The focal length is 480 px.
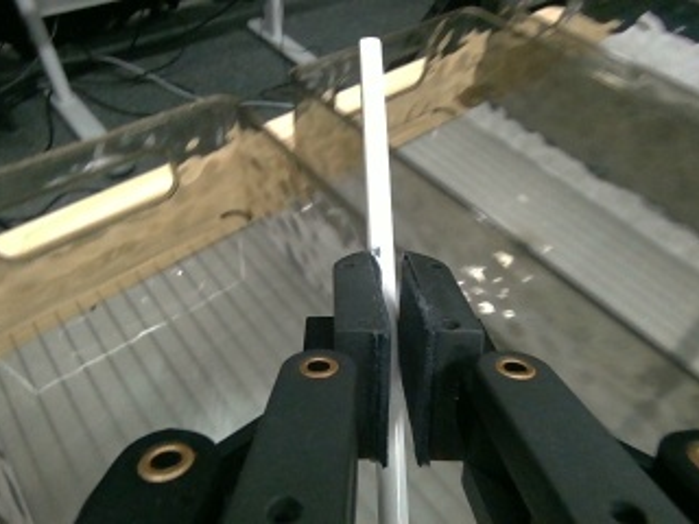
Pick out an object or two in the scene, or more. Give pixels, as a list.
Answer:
- chopstick [374, 164]

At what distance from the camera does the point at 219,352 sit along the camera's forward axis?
0.739 feet

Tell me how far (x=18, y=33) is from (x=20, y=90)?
0.209 m

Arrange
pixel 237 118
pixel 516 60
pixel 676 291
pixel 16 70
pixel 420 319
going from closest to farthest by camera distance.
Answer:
pixel 420 319 → pixel 237 118 → pixel 676 291 → pixel 516 60 → pixel 16 70

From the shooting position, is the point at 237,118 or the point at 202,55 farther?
the point at 202,55

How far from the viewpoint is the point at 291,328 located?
23.6 centimetres

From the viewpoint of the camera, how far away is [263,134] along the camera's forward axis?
0.220 metres

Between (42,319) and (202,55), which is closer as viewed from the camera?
(42,319)

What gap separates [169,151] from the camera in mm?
225

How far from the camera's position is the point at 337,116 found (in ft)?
0.755

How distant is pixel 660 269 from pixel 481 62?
0.184 metres

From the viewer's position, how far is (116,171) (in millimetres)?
217

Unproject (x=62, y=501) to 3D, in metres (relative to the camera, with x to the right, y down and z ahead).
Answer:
(-0.112, 0.094, 0.183)

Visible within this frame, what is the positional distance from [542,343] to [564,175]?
169 millimetres

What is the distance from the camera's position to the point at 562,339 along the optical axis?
18.7 cm

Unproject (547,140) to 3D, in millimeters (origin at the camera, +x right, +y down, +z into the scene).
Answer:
(137, -84, 330)

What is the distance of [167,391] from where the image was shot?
212 millimetres

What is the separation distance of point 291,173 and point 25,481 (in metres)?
0.167
